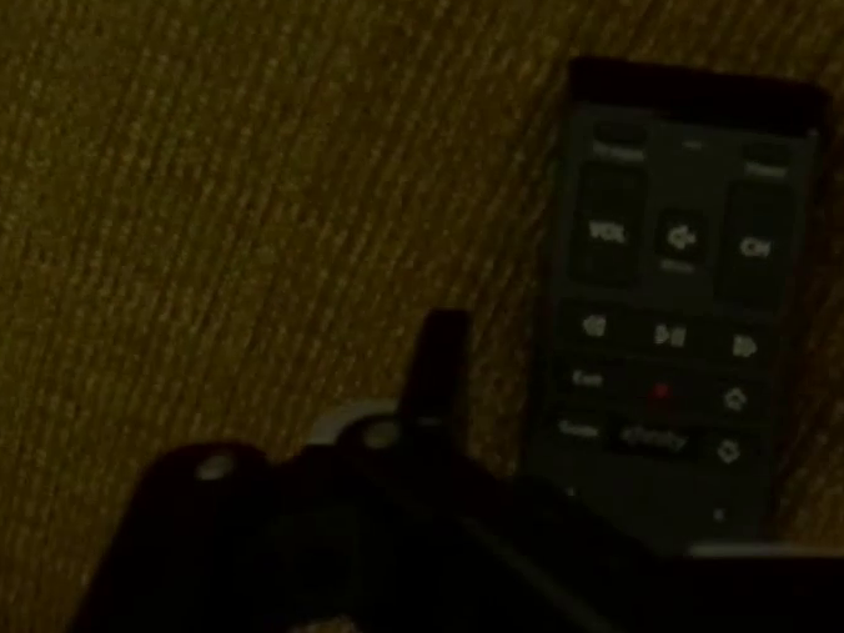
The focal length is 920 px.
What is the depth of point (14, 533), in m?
0.21
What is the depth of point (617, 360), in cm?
15.7
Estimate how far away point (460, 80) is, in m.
0.17
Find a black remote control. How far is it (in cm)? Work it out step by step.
Location: (676, 285)
Opposite edges: (541, 291), (803, 323)
Span in the image = sqrt((803 - 541)^2 + (323 - 291)^2) = 264 px
Actual span: about 4.4 cm
Distance = focal length * actual span / span in the image = 920 * 4.4 / 264 = 15.3 cm
